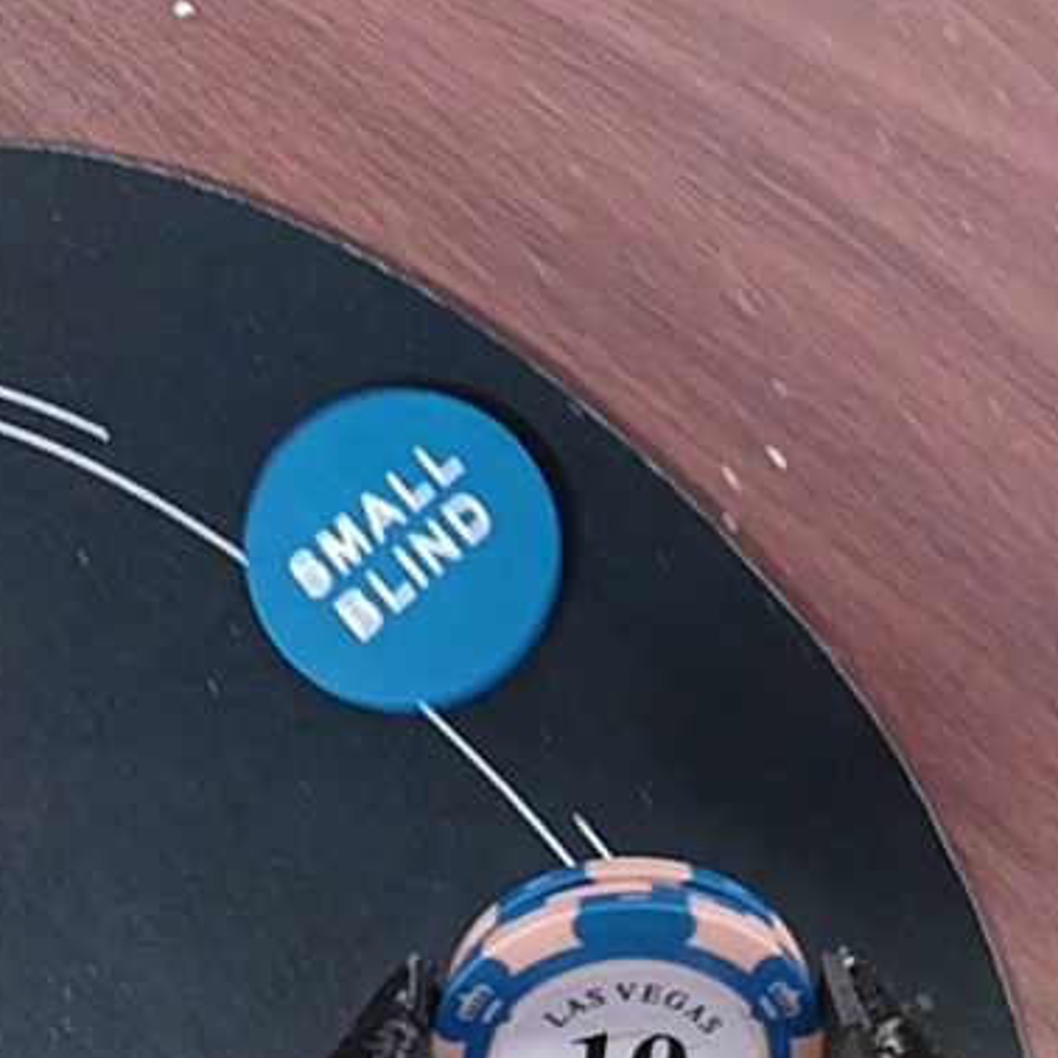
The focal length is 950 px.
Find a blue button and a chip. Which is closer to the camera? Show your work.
Blue button: pixel (404, 541), depth ≈ 14.1 cm
Chip: pixel (628, 1031), depth ≈ 8.2 cm
Depths: 8.2 < 14.1
Closer: chip
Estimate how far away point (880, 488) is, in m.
0.154
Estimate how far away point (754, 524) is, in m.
0.152
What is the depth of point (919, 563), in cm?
15.3
